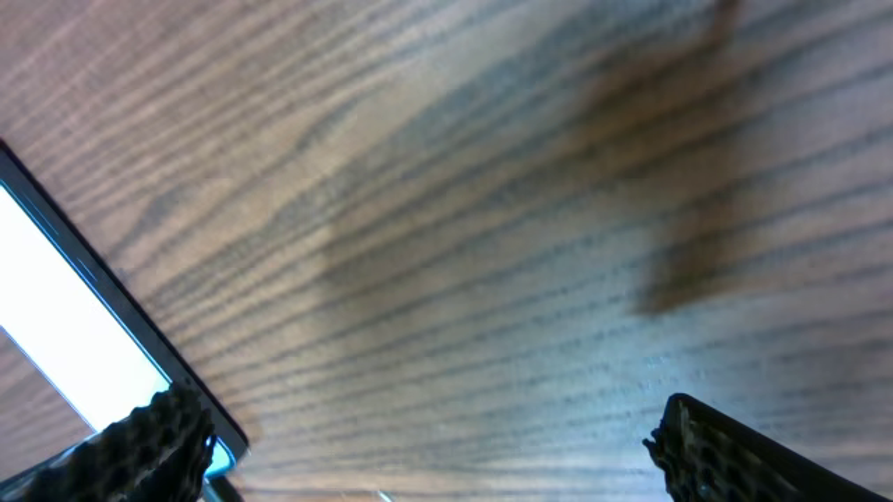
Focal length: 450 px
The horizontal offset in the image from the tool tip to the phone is 0.14 metres to the left.
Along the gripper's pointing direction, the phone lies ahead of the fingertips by 0.08 metres.
